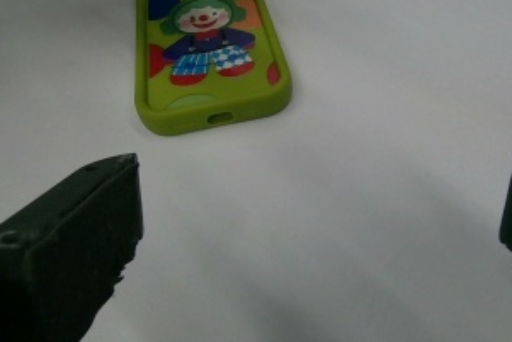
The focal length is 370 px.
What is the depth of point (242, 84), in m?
0.180
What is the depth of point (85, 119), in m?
0.185
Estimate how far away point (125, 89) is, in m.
0.197
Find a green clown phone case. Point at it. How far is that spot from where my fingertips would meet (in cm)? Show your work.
Where the fingertips would meet: at (313, 159), depth ~ 11.2 cm
Green clown phone case: at (213, 70), depth ~ 18.6 cm
Ahead = object depth - fingertip depth = 18.6 - 11.2 = 7.4 cm
Right of the fingertips ~ -4.4 cm
Down from the fingertips ~ -4.0 cm
Distance = sqrt(ahead**2 + right**2 + down**2) = sqrt(7.4**2 + (-4.4)**2 + (-4.0)**2) = 9.5 cm
